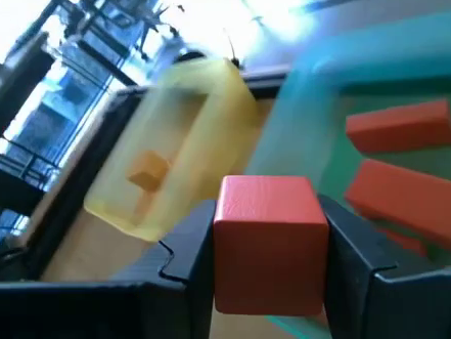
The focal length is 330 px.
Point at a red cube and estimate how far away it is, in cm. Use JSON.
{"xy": [271, 239], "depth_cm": 8.4}
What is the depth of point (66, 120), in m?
3.04
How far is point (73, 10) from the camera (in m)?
2.80
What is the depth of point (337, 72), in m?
0.26
